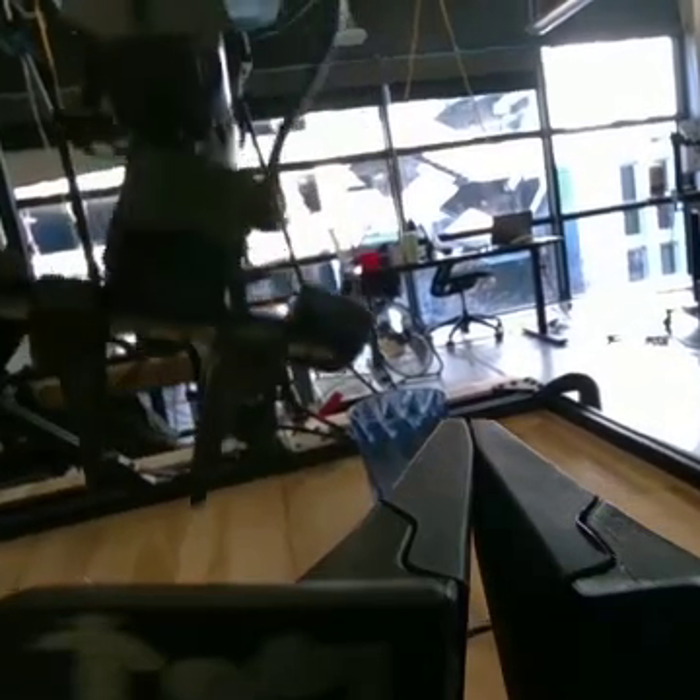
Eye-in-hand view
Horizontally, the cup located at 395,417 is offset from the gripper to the left.
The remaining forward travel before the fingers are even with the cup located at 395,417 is 40 centimetres.
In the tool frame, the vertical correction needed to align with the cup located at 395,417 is 20 centimetres down.
